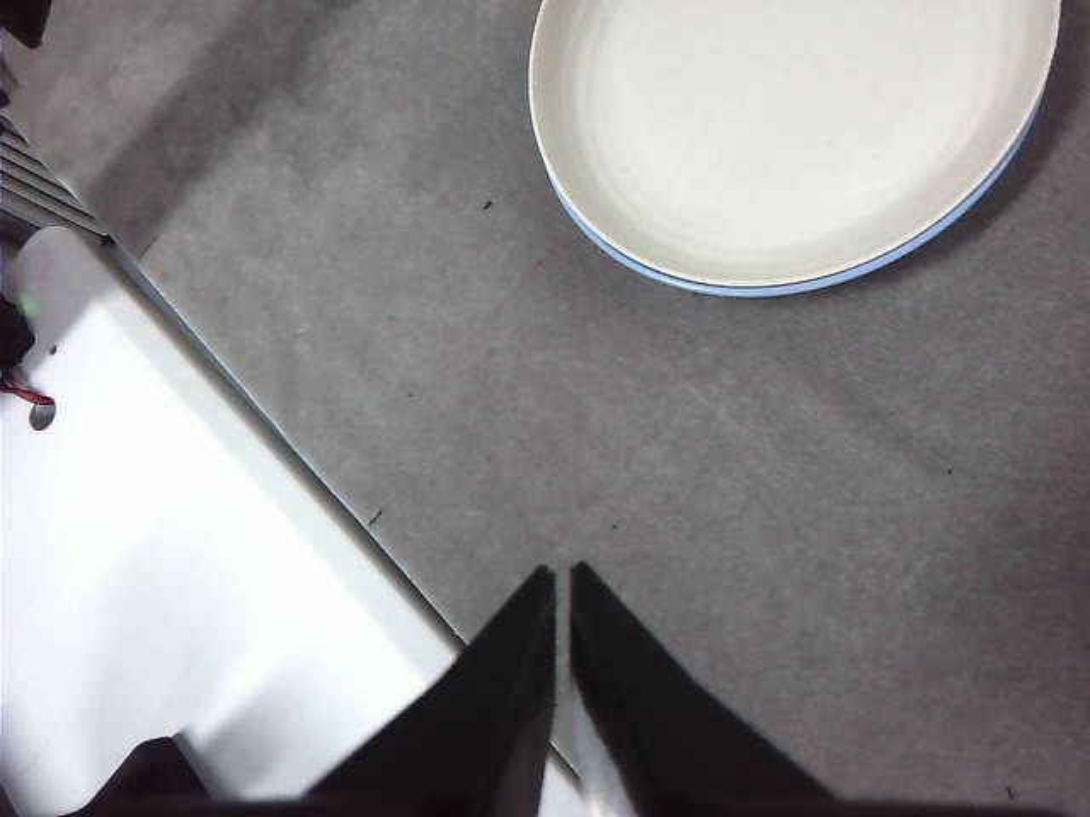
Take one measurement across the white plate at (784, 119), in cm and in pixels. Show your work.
Actual span ≈ 18.2 cm
Edge pixels: (539, 148), (1017, 148)
Apparent span = 1017 − 539 = 478 px
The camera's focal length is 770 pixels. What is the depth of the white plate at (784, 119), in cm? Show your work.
Depth = focal length × actual span / apparent span = 770 × 18.2 / 478 = 29.3 cm
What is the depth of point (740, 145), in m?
0.328
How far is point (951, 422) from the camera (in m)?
0.284
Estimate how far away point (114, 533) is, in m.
0.399
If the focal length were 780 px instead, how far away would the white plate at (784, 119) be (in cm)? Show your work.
Depth = focal length × actual span / apparent span = 780 × 18.2 / 478 = 29.7 cm
